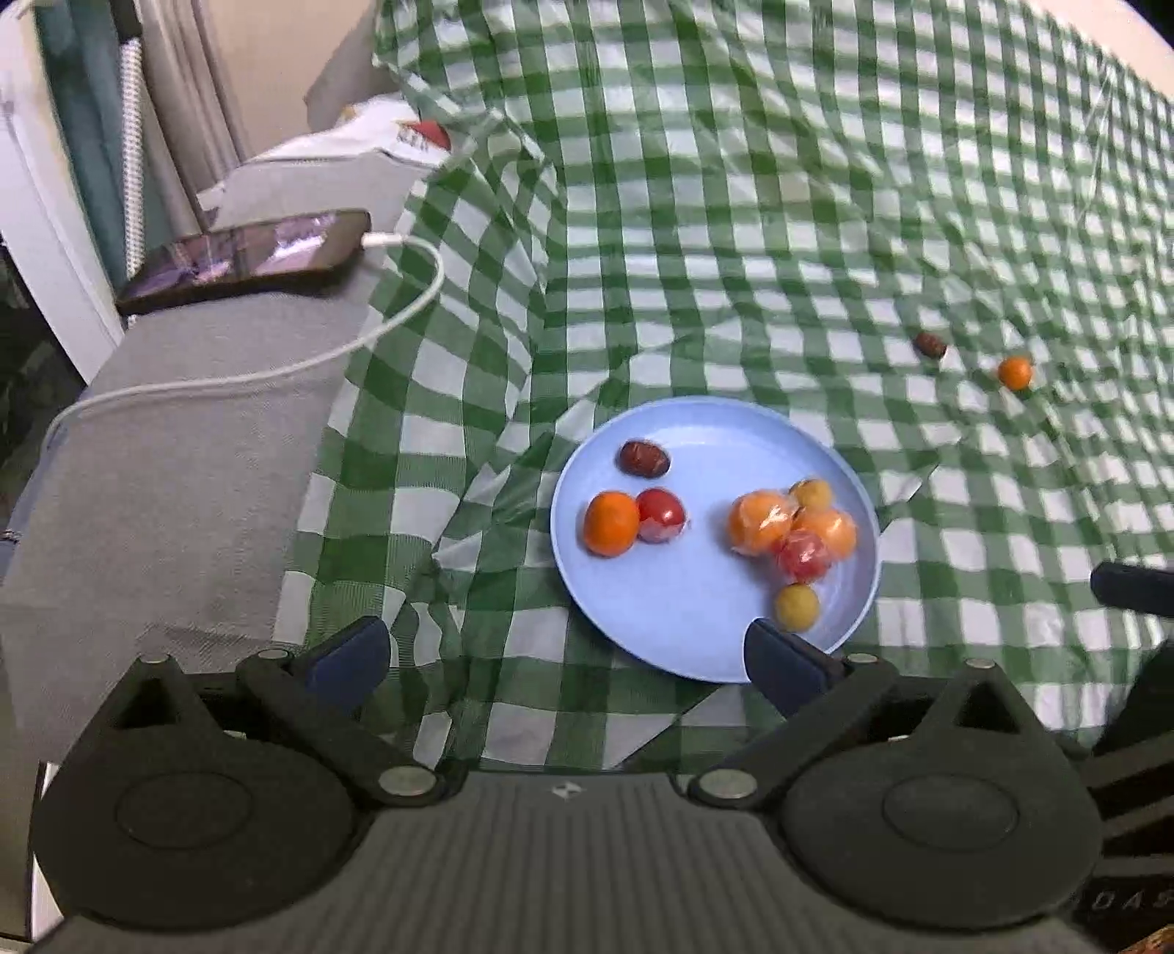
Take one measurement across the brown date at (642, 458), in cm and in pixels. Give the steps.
Physical size ≈ 3.3 cm
Opposite edges: (618, 452), (669, 465)
Size in pixels = √((669 − 618)² + (465 − 452)²) = 53 px
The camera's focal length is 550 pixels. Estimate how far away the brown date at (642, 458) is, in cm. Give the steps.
Depth = focal length × physical size / size in pixels = 550 × 3.3 / 53 = 34.2 cm
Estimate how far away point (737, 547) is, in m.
0.30
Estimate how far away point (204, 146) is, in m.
0.57
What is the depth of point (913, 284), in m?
0.48
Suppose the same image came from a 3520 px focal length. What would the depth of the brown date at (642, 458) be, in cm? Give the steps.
Depth = focal length × physical size / size in pixels = 3520 × 3.3 / 53 = 219.2 cm
